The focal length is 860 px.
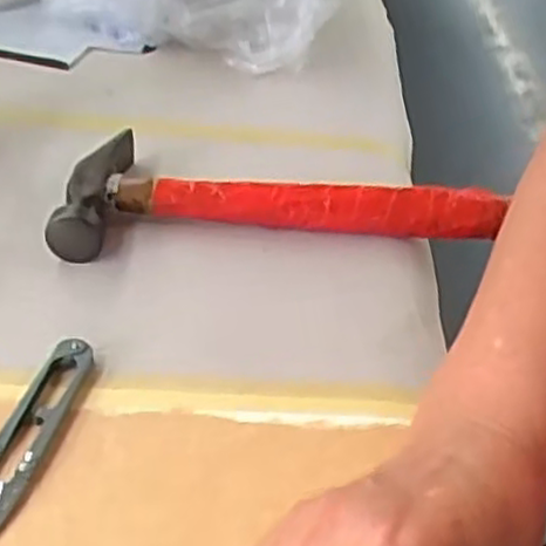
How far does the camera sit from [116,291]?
0.42 meters

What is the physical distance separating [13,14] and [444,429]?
48.0 centimetres

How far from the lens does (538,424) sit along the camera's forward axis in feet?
0.97

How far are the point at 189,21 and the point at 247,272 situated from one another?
24.1 cm

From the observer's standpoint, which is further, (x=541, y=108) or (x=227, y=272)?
(x=541, y=108)

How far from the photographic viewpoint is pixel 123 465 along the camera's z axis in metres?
0.34

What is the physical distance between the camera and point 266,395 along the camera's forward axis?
0.37m

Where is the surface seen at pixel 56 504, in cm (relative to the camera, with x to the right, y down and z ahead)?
(-8.2, 8.8, 32.9)

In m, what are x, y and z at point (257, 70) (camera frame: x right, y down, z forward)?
(-0.011, -0.139, 0.587)

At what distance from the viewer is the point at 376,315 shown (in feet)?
1.37

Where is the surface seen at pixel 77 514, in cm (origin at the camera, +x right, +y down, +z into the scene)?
(-7.3, 9.1, 32.7)

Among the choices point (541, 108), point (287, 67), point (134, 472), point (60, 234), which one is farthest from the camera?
point (541, 108)

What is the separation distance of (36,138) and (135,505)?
263 mm

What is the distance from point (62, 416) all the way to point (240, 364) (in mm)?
80

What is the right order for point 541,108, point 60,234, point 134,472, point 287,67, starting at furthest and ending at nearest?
point 541,108 → point 287,67 → point 60,234 → point 134,472

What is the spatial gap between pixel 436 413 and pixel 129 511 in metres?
0.12

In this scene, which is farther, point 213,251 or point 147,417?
point 213,251

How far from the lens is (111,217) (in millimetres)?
448

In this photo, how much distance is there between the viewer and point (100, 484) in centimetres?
33.7

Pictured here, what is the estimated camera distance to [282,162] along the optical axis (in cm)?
53.3

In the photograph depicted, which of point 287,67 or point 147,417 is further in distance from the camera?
point 287,67

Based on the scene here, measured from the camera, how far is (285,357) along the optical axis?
0.39 meters

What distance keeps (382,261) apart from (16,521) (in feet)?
0.74
